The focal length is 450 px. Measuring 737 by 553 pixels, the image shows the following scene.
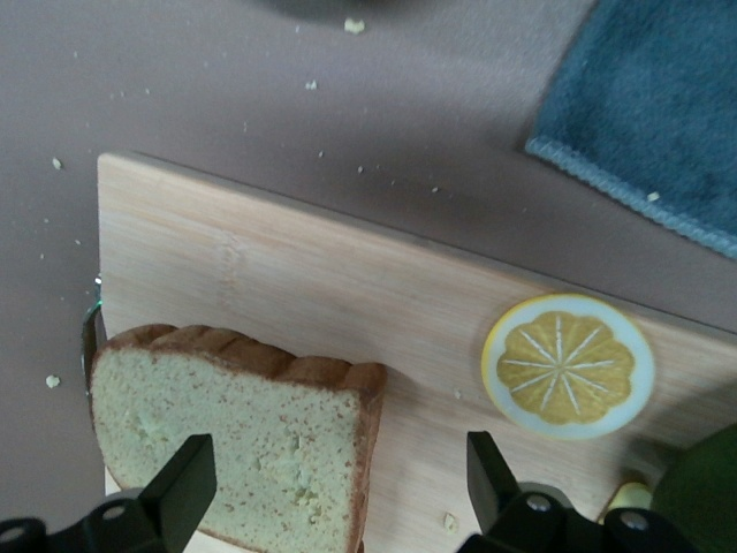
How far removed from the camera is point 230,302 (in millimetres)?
196

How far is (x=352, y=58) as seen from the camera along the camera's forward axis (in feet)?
0.527

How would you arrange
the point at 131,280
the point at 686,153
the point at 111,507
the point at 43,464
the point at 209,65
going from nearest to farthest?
the point at 111,507
the point at 686,153
the point at 209,65
the point at 131,280
the point at 43,464

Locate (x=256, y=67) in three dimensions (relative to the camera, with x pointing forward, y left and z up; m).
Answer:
(0.172, 0.045, 0.082)

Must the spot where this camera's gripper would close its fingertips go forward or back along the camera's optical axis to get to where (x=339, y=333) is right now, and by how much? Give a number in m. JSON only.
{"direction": "forward", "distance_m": 0.022}

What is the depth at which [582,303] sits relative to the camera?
5.94 inches

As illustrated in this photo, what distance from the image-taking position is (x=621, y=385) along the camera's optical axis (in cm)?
15.6

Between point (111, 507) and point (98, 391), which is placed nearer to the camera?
point (111, 507)

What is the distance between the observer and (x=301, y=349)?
0.638 ft

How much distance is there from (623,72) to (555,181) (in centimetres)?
3.8

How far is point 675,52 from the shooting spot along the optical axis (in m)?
0.131

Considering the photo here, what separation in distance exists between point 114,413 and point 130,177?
0.375ft

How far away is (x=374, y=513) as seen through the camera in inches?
8.45

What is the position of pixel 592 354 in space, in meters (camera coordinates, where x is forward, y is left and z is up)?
(0.155, -0.078, -0.027)

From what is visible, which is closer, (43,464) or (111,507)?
(111,507)

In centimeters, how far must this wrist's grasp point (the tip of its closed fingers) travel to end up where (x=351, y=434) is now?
1.6

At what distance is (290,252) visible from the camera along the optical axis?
0.179 metres

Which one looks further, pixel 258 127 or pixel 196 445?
pixel 258 127

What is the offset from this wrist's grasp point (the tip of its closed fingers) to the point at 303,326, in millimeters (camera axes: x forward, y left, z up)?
(26, 18, 39)

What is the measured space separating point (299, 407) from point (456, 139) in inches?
4.76

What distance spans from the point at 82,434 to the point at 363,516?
19.1cm

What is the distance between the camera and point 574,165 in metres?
0.146

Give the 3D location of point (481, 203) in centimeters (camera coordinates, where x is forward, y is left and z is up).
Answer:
(16.4, -4.1, 2.8)

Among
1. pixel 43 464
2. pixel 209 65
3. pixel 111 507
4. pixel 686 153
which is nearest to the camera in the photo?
pixel 111 507

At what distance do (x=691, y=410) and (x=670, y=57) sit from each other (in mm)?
118

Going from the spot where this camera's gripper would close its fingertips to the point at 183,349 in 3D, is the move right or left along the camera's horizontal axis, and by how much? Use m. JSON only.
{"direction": "left", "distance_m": 0.069}

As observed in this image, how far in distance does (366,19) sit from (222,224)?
0.312ft
